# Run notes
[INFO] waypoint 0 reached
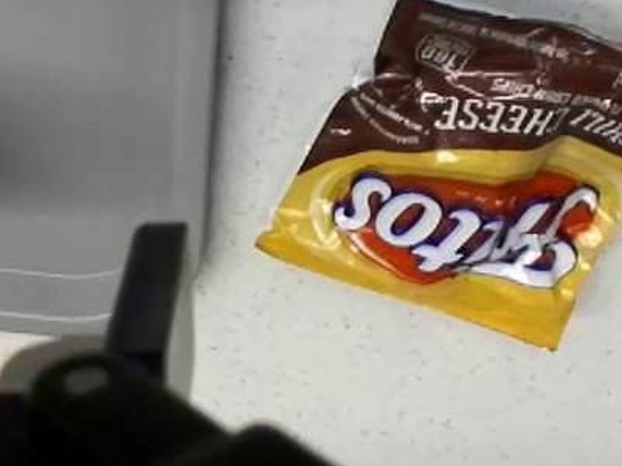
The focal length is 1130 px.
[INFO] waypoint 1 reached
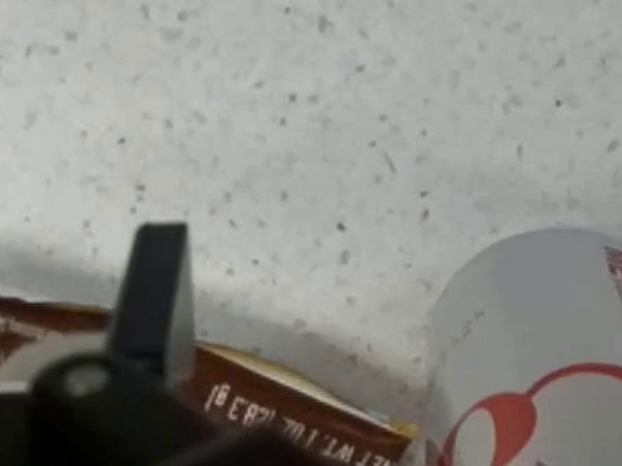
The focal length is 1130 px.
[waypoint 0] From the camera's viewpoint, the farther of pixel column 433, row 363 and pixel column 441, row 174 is pixel column 433, row 363.
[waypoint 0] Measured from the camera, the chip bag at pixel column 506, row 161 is 14.8 inches away.
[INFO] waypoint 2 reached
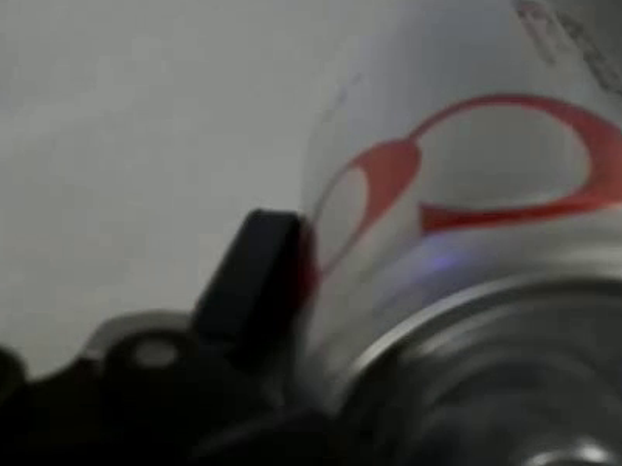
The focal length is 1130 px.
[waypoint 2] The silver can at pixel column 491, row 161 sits 5.5 inches from the camera.
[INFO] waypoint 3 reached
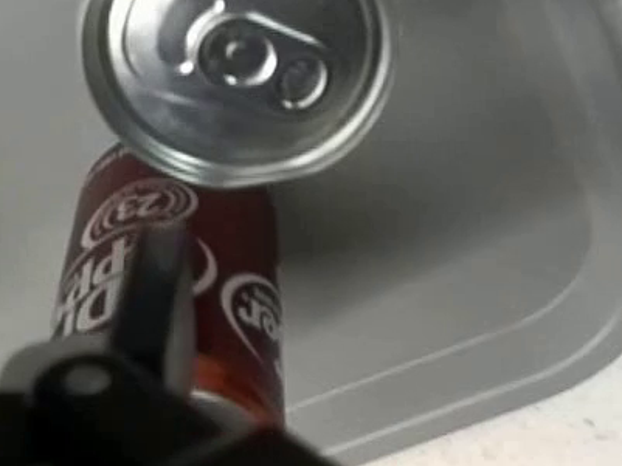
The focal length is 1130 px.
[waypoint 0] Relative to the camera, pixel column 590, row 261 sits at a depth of 16.4 inches.
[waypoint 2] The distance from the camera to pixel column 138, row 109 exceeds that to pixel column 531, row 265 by 6.7 inches.
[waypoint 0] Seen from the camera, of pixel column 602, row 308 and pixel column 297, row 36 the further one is pixel column 602, row 308.
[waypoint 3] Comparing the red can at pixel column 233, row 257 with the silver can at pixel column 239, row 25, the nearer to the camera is the silver can.
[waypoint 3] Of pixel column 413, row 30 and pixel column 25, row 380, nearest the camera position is pixel column 25, row 380.
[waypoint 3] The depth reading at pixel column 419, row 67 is 12.2 inches.
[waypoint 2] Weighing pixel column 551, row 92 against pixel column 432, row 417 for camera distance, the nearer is pixel column 432, row 417.
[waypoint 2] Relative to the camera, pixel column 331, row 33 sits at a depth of 10.7 inches.
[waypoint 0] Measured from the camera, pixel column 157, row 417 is 4.2 inches away.
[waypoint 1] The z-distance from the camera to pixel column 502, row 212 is 9.7 inches.
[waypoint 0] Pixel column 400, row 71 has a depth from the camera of 14.5 inches.
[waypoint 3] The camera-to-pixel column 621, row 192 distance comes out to 13.0 inches.
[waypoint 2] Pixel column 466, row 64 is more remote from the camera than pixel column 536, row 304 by 1.8 inches.
